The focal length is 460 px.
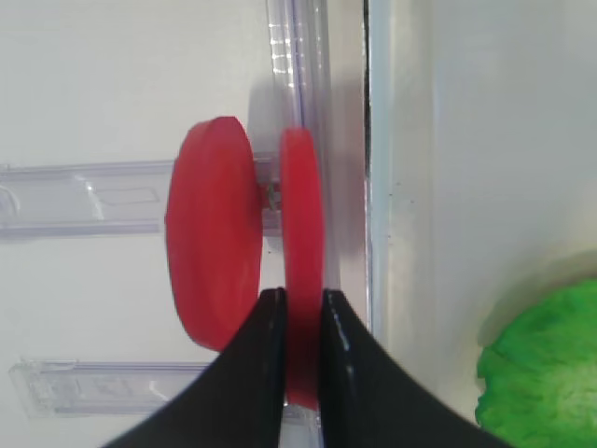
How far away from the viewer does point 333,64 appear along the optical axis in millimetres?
178

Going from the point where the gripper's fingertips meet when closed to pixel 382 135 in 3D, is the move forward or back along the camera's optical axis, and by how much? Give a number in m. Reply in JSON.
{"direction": "forward", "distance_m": 0.066}

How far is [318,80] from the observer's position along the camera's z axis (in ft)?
0.595

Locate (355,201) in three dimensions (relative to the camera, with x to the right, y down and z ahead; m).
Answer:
(0.025, -0.001, 0.200)

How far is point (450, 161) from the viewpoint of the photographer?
188mm

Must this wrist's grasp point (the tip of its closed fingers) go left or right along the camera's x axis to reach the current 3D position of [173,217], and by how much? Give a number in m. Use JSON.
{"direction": "left", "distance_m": 0.035}

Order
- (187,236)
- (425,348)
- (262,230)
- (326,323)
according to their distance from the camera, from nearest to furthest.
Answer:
1. (326,323)
2. (187,236)
3. (262,230)
4. (425,348)

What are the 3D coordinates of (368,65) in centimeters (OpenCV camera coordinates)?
(2.7, -5.3, 17.7)

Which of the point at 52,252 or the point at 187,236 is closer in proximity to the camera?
the point at 187,236

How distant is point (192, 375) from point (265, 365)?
191 mm

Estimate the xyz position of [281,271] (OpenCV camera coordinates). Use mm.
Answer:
(-9, 33, 221)

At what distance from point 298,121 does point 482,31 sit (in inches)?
3.00

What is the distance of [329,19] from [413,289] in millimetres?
125

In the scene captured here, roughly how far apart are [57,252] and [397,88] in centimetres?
18.1

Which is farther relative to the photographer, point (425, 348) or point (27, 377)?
point (27, 377)

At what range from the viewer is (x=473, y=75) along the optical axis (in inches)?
6.84

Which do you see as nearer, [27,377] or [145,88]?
[145,88]

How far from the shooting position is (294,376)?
0.101 metres

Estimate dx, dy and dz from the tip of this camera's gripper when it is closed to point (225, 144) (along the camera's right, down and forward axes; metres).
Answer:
(-0.025, -0.047, 0.026)

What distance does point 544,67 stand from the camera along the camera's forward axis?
6.67 inches

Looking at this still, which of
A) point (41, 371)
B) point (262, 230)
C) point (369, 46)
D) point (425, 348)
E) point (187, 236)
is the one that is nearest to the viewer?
point (187, 236)

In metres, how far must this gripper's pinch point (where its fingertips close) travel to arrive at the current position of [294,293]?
0.020

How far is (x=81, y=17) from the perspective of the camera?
0.183 metres

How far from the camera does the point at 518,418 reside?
214mm

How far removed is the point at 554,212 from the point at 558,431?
10.6 centimetres

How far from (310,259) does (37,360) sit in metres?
0.228

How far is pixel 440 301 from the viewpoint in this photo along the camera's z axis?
0.216m
